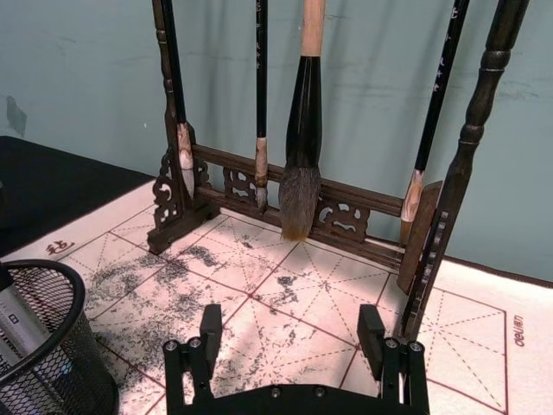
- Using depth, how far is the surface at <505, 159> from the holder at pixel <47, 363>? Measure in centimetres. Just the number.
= 37.1
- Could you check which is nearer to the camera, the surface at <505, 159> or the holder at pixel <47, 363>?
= holder at pixel <47, 363>
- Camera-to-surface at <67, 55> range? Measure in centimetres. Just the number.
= 51.5
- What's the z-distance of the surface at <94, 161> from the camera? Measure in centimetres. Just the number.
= 57.7
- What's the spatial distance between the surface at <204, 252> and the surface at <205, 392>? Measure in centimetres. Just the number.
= 25.4
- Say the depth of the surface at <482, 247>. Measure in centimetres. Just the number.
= 35.0
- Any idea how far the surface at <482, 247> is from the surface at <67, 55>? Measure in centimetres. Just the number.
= 62.0
